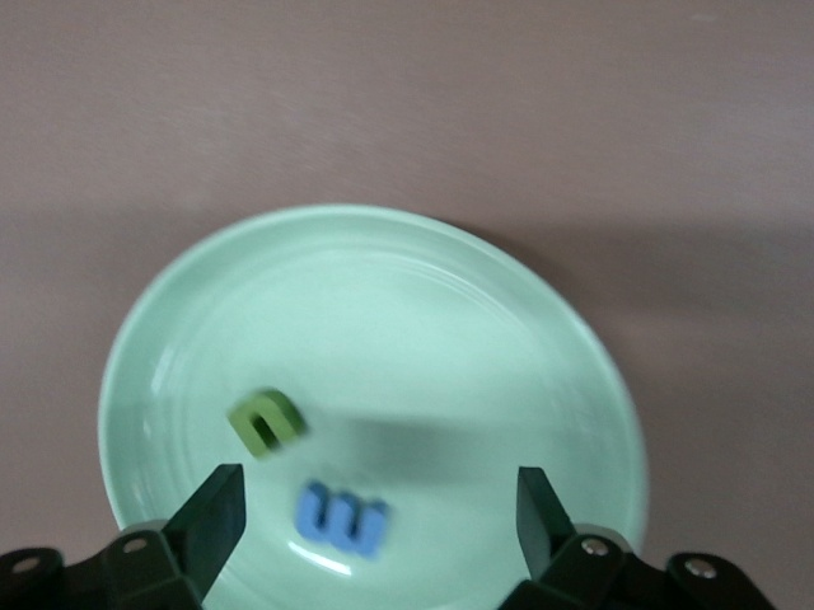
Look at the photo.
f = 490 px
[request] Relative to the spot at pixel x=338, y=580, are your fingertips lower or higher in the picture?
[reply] Higher
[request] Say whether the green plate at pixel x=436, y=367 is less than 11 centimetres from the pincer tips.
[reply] Yes
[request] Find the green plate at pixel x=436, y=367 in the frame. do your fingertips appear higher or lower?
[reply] Lower
